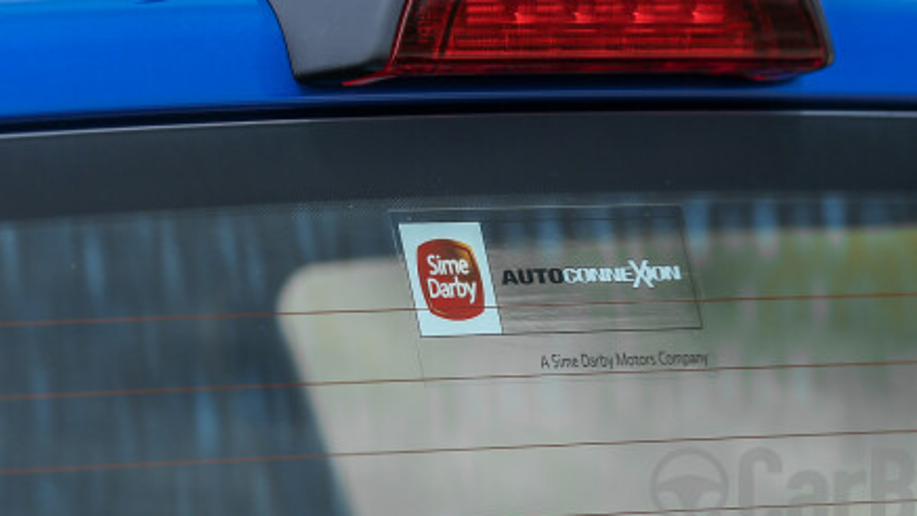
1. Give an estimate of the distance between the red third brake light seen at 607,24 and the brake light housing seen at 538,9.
0.03 meters
